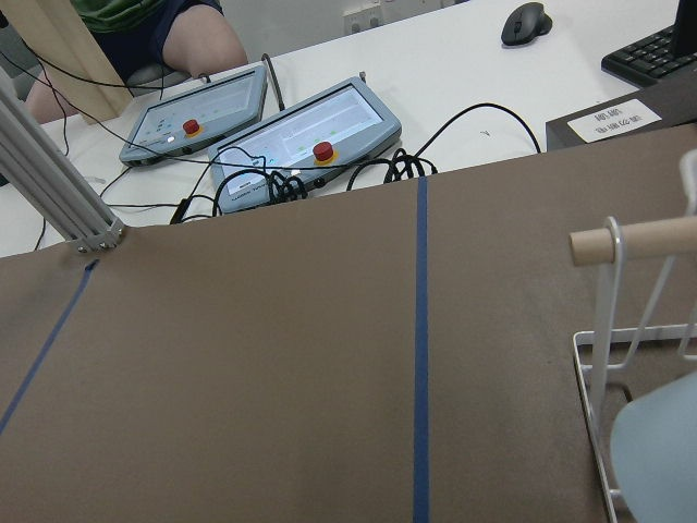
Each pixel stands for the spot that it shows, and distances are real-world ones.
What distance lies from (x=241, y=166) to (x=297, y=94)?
0.27 metres

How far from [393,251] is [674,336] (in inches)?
8.95

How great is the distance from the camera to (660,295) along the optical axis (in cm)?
35.3

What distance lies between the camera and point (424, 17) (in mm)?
1048

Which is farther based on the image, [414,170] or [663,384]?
[414,170]

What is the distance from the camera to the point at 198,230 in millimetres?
587

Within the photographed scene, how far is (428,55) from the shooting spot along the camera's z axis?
0.93 metres

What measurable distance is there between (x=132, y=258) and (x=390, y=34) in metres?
0.74

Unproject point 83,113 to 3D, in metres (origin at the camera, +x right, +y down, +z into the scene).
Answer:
(-0.646, -0.354, 1.219)

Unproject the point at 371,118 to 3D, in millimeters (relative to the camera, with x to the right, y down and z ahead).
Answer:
(34, -220, 781)

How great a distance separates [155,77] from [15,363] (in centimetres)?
116.2

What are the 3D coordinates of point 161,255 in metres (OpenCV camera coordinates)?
(-0.215, -0.005, 0.576)

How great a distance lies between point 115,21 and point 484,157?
1212 mm

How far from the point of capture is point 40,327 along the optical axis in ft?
1.82

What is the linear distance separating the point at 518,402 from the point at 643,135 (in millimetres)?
296

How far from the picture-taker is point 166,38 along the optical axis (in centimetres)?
135.2

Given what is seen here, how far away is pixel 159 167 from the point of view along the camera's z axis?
95.8 centimetres

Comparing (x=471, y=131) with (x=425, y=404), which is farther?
(x=471, y=131)

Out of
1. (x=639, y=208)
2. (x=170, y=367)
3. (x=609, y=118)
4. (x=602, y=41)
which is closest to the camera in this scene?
(x=639, y=208)

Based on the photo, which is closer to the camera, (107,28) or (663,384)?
(663,384)

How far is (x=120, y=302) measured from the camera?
541mm

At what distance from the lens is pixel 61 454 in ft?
1.39

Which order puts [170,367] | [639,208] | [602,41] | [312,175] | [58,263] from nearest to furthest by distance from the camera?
[639,208] → [170,367] → [58,263] → [312,175] → [602,41]
